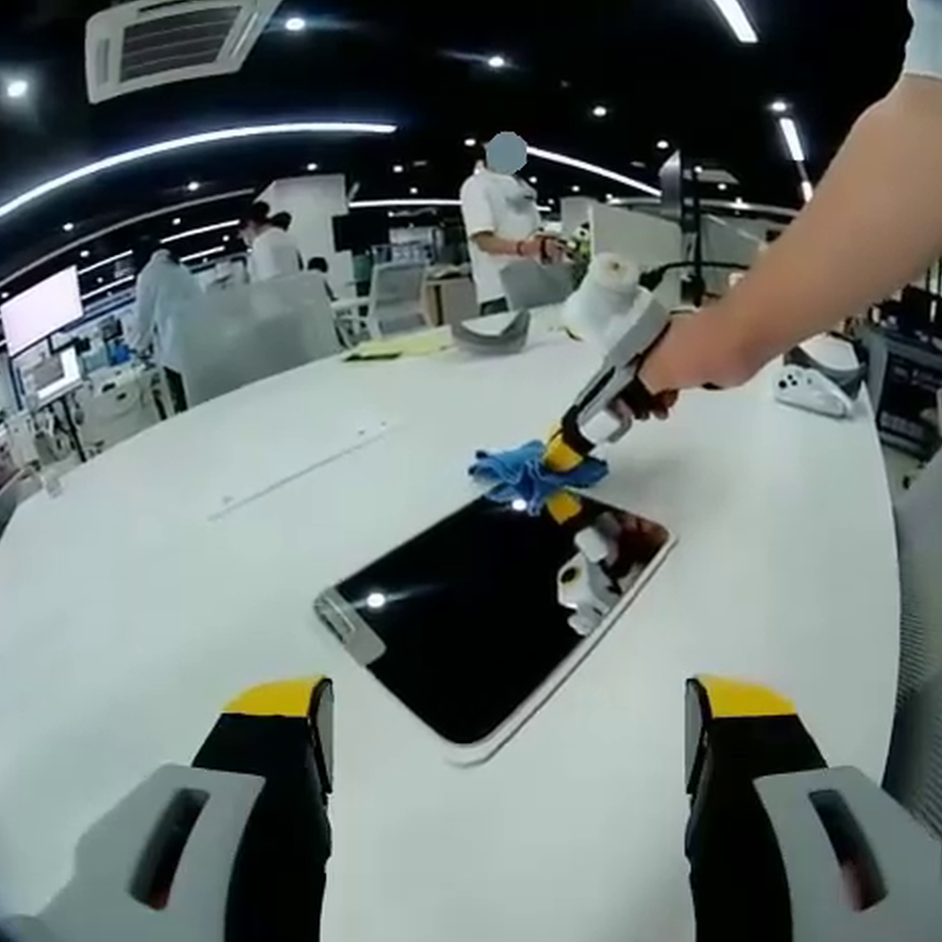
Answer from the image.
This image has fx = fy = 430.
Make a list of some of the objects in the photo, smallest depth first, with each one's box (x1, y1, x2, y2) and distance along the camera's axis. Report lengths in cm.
1. black tablet: [316, 494, 673, 764], 25.9 cm
2. white paper roll: [563, 253, 640, 348], 28.1 cm
3. white game controller: [774, 363, 853, 419], 55.1 cm
4. gray curved object: [450, 310, 531, 355], 86.0 cm
5. gray mesh chair: [176, 271, 340, 407], 94.2 cm
6. yellow paper: [344, 326, 452, 361], 103.4 cm
7. gray mesh chair: [500, 259, 575, 312], 161.3 cm
8. gray mesh chair: [367, 261, 427, 338], 261.2 cm

